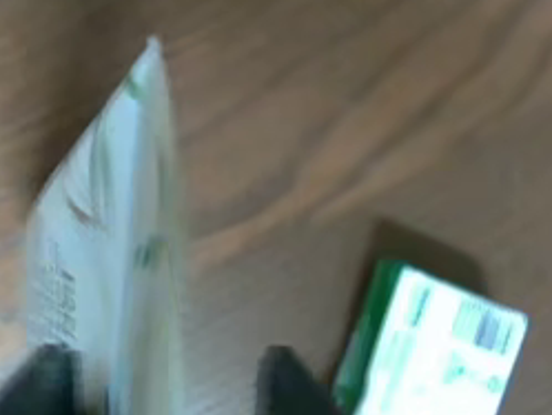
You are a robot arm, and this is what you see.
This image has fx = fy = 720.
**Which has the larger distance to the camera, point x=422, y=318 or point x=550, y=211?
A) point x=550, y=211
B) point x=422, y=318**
A) point x=550, y=211

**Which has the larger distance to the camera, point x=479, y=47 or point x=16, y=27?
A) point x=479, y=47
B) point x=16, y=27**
A) point x=479, y=47

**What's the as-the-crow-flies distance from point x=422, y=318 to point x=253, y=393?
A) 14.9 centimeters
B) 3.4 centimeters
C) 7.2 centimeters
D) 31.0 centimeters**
C) 7.2 centimeters

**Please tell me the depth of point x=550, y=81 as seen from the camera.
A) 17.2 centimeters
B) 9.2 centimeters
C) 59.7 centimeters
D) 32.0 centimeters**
D) 32.0 centimeters

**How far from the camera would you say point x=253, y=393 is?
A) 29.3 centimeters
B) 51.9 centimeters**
A) 29.3 centimeters

